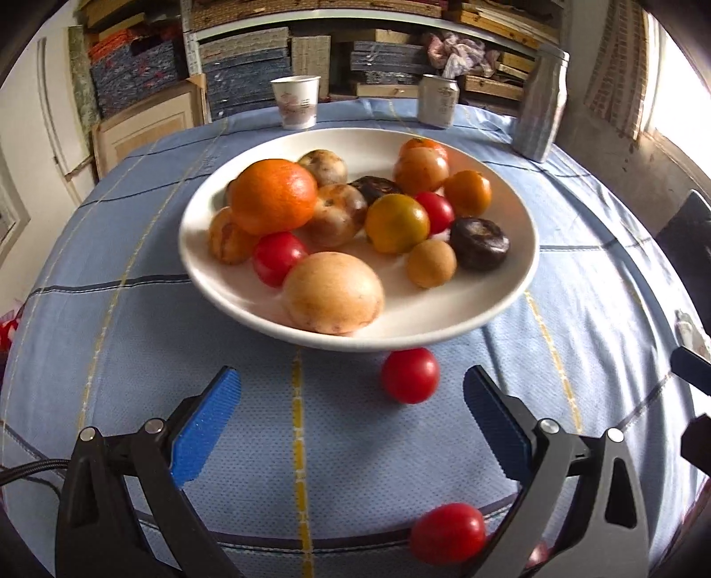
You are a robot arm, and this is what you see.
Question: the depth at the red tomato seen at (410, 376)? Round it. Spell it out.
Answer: Eleven centimetres

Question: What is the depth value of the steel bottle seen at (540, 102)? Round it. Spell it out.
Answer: Twenty-six centimetres

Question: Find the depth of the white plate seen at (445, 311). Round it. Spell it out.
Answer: Fourteen centimetres

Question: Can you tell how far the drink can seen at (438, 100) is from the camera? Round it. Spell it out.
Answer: Thirty-four centimetres

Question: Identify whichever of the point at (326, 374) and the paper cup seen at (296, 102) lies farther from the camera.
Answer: The paper cup seen at (296, 102)

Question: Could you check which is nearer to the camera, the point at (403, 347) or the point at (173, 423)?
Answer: The point at (173, 423)

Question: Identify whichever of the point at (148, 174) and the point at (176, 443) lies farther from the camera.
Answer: The point at (148, 174)

